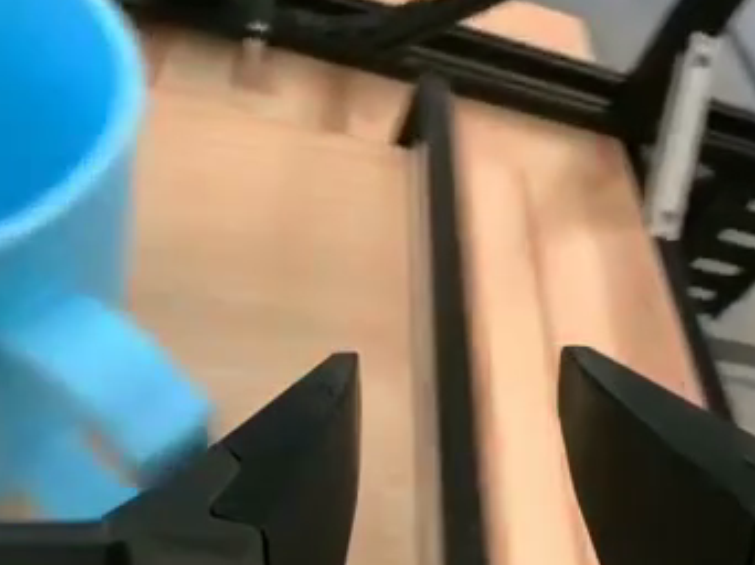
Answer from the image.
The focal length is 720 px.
If the gripper shifted slightly left, as seen from its camera, would its distance to the handle at <102, 367> become larger or smaller?
smaller
Which of left or right would make the claim 'the handle at <102, 367> isn't on the gripper's ___' the truth, judging by the camera view?
right
